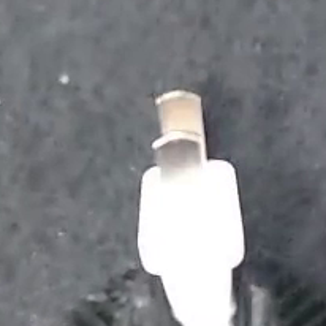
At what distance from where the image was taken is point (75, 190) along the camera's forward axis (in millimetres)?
117

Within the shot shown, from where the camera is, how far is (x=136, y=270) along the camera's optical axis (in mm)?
120

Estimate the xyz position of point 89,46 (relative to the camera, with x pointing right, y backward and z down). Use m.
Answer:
(-0.011, -0.108, -0.017)

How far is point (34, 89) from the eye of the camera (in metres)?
0.112

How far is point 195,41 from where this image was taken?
0.106 meters

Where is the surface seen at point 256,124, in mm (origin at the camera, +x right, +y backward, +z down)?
(14, -110, -6)

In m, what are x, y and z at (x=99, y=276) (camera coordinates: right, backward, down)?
(-0.011, -0.123, 0.019)

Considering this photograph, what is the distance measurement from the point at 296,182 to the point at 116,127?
0.030m

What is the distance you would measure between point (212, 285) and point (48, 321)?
3.5 cm

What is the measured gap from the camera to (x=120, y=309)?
0.111 metres

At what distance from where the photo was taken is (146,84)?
11.0cm

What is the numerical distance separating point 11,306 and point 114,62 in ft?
0.156

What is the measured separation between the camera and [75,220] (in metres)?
0.119

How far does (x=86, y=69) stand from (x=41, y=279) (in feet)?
0.124

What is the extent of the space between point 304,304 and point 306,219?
0.046ft

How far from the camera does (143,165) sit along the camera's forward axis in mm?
114

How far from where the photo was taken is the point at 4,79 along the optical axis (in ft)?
0.367

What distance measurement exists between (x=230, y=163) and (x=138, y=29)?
0.082ft
